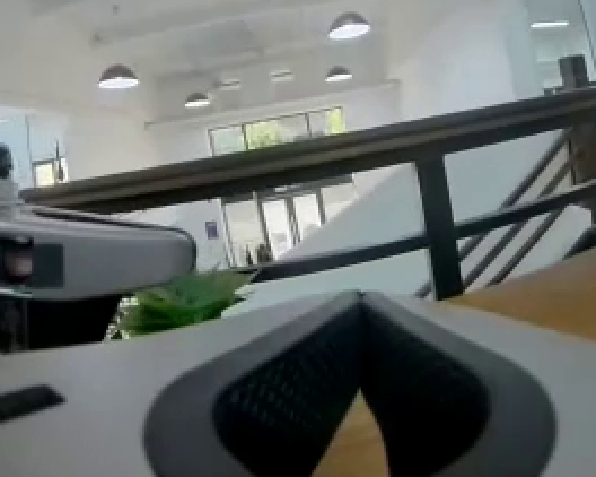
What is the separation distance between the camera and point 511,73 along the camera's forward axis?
8.631 feet

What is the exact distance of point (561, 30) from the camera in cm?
260.1

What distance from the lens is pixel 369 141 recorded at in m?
0.585

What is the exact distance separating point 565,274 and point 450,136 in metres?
0.316

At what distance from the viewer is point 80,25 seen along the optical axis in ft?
14.162

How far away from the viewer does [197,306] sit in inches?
16.32

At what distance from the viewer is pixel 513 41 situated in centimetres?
255.1

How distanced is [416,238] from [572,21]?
420.3 centimetres

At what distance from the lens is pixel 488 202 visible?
2100 millimetres

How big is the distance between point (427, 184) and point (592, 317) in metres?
0.369

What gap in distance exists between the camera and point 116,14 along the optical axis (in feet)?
13.803

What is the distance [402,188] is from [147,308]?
6.444ft

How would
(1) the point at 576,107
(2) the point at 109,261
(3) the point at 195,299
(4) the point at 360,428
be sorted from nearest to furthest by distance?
(2) the point at 109,261 → (4) the point at 360,428 → (3) the point at 195,299 → (1) the point at 576,107

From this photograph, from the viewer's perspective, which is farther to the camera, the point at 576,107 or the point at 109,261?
the point at 576,107

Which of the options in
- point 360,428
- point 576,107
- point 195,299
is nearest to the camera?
point 360,428

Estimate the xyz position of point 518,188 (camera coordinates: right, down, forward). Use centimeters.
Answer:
(149.9, -26.3, 203.5)

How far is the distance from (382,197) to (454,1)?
2.971 meters

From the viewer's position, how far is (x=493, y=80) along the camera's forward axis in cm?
295.3

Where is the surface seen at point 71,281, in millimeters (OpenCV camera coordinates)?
(-101, 24, 149)

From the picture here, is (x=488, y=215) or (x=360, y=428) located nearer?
(x=360, y=428)

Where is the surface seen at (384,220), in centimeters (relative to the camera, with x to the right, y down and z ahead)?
(54.6, -10.0, 214.0)

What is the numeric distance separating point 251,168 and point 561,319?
536 mm

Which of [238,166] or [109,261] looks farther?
[238,166]
